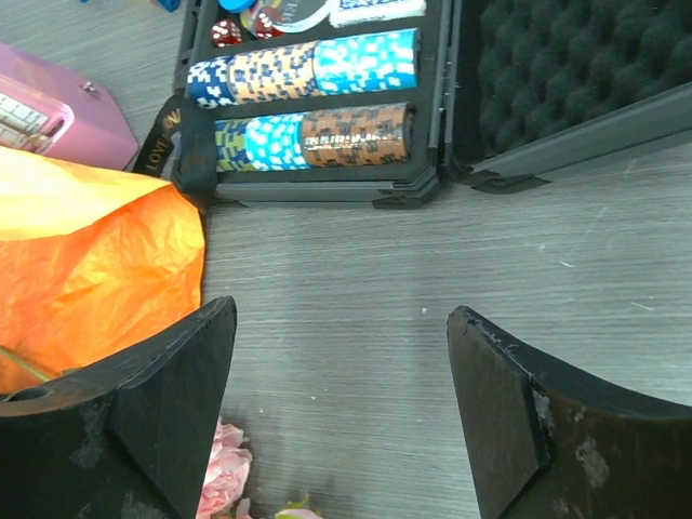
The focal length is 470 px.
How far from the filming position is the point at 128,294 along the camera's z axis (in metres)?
0.426

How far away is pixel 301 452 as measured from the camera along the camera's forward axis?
33.7 centimetres

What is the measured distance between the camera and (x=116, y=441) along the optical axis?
7.4 cm

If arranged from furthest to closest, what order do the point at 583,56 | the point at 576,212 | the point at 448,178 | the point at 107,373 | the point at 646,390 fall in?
the point at 448,178, the point at 576,212, the point at 646,390, the point at 583,56, the point at 107,373

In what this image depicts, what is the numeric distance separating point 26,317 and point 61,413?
19.64 inches

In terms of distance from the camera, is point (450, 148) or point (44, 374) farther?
point (44, 374)

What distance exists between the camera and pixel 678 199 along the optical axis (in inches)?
10.91

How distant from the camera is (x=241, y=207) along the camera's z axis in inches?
15.69

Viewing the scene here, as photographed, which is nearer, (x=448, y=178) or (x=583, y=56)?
(x=583, y=56)

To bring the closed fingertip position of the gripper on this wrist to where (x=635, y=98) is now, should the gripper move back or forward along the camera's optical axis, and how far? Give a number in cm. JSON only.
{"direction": "forward", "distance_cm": 4.9}

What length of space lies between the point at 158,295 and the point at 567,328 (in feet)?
1.072

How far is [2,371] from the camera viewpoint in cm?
46.7

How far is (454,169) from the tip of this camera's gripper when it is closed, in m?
0.154

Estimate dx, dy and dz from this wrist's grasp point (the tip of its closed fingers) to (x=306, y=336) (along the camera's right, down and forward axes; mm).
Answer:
(-27, 41, 203)

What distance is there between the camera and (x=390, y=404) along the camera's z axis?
31.9 centimetres

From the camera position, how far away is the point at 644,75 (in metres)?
0.196

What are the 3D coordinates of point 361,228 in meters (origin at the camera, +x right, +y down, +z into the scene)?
(0.012, -0.023, 0.352)

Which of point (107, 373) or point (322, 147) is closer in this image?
point (107, 373)

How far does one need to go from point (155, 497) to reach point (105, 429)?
27 mm

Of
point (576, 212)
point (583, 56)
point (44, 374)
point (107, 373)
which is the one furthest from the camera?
point (44, 374)

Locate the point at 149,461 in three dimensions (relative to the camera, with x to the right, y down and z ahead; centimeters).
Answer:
(-3.7, 3.8, 8.7)

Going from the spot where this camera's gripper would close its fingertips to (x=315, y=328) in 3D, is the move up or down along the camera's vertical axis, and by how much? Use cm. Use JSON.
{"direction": "down", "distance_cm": 3.4}

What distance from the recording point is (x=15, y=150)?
362 millimetres

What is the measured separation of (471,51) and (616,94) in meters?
0.107

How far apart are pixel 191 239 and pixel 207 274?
3.2cm

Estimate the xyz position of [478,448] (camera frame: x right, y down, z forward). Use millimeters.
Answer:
(33, 47, 115)

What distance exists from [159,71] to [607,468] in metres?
0.513
